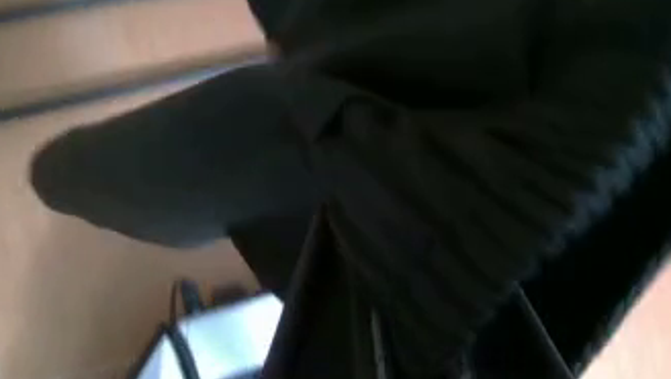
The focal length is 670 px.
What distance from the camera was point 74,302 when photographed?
112.8cm

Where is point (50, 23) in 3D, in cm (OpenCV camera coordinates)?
(-48.7, -28.3, 115.6)

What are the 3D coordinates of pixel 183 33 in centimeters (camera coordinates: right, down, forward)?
(-27.6, -28.2, 122.9)

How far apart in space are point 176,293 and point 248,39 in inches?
20.78

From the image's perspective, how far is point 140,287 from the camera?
1.165 m

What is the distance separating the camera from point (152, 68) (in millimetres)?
1206

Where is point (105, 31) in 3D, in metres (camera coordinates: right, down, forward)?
(-0.402, -0.275, 1.185)

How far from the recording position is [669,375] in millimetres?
1540

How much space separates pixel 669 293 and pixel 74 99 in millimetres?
1361

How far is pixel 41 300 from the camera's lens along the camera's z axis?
111.1cm

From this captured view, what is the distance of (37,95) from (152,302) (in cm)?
40.1

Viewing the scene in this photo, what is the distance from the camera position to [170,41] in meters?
1.221

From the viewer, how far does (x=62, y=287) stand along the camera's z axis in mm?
1125

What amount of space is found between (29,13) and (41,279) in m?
0.449

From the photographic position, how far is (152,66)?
3.958ft

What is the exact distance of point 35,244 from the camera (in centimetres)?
111.9
